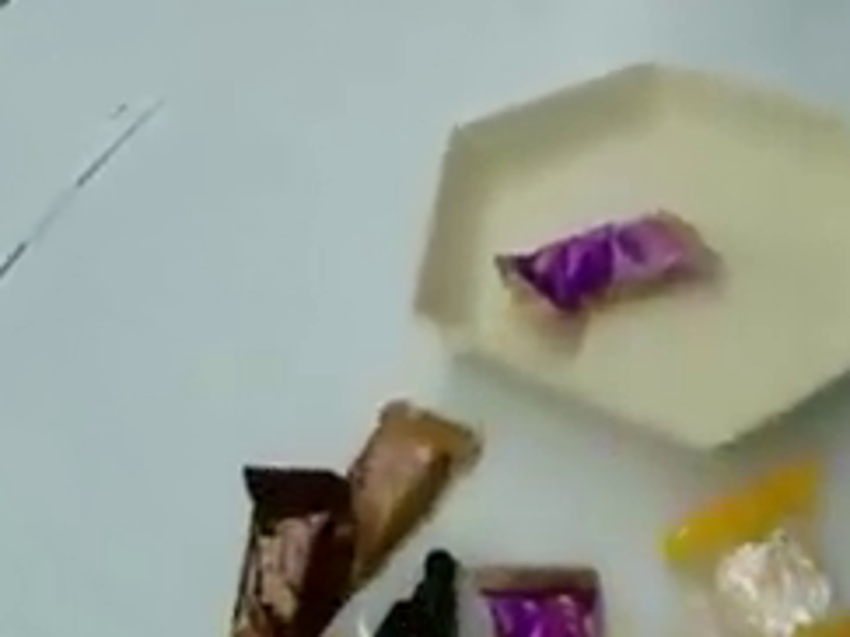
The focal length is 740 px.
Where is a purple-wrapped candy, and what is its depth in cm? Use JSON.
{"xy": [624, 257], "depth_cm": 27.9}
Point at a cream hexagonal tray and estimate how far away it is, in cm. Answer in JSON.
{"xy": [820, 285], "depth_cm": 28.3}
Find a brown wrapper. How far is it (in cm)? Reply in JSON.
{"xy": [299, 554], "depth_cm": 20.9}
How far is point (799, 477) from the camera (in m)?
0.231
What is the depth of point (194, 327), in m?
0.316
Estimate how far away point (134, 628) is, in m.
0.226
